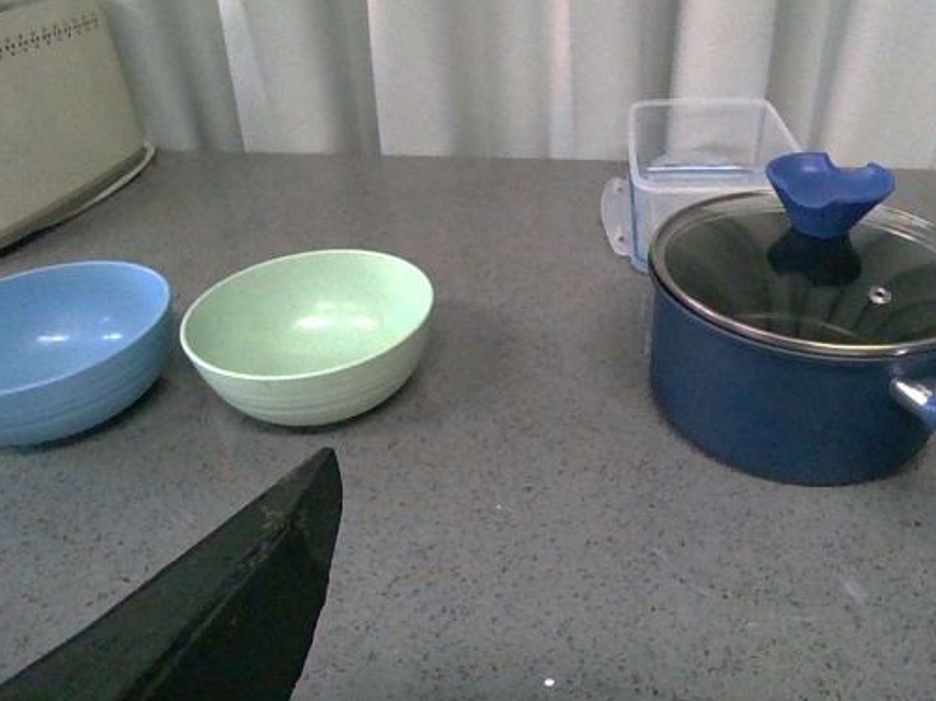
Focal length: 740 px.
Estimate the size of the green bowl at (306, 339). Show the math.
Physical span: about 12.5 cm
Edges: (181, 337), (427, 337)
Span in the image = 427 - 181 = 246 px
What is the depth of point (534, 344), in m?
0.474
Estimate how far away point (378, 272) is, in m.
0.466
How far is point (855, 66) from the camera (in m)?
0.704
